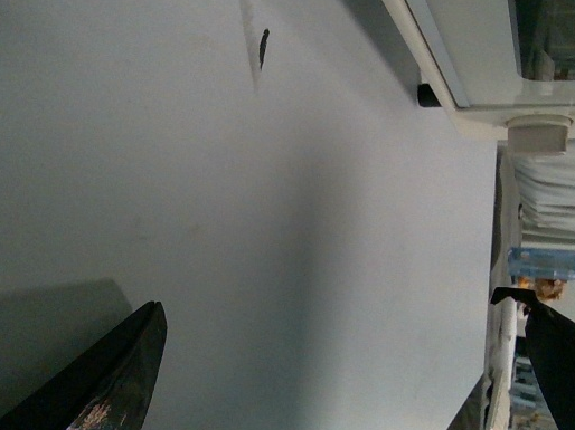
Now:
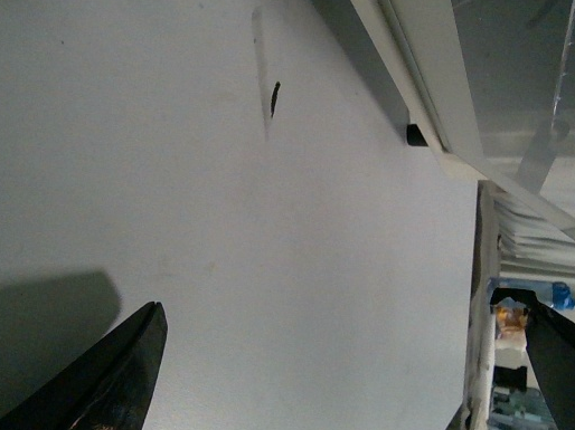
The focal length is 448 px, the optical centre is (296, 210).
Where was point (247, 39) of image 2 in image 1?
out of view
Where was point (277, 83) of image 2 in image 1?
[266, 30]
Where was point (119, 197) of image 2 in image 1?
[76, 149]
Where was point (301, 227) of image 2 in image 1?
[300, 190]
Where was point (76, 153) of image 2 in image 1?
[18, 97]
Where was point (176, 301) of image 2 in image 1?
[153, 266]
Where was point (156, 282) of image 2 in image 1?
[127, 244]
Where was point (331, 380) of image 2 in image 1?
[340, 352]
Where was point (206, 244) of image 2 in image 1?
[187, 204]
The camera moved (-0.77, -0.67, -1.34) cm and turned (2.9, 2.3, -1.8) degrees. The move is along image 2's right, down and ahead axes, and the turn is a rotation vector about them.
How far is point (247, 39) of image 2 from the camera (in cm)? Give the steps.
Same point in image 1: out of view, so can't triangulate
Estimated depth ~ 15.1 cm
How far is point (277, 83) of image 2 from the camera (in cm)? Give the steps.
Same point in image 1: (266, 30)
Lens distortion: small
With the camera's turn undone = (266, 30) rotated by (-2.9, -2.3, 1.8) degrees = (254, 54)
Disparity in y = 54 - 83 = -29 px
Pixels from centre = 54 - 210 = -156 px
Depth = (focal length * move down - pixels from centre * move ahead) / disparity = (448 * (-0.67) - (-156) * (-1.34)) / (-29) = (-300.16 - 209.04) / (-29) = -509.2 / (-29) = 17.6 cm
